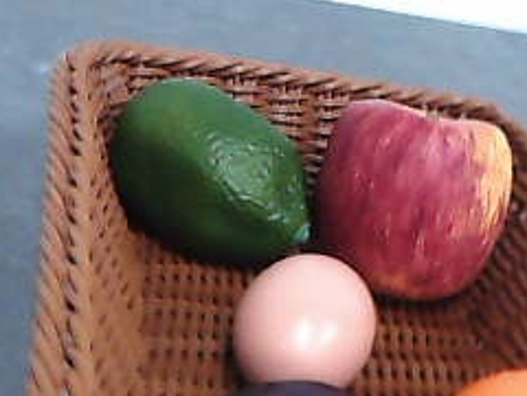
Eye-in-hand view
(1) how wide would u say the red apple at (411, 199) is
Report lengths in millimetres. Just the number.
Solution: 68
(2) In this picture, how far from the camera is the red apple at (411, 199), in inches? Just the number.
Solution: 13
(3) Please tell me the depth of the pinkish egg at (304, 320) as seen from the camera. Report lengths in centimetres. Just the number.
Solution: 29
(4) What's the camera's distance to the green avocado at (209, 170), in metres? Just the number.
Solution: 0.35
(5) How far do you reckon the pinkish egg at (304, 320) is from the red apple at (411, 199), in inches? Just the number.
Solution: 3
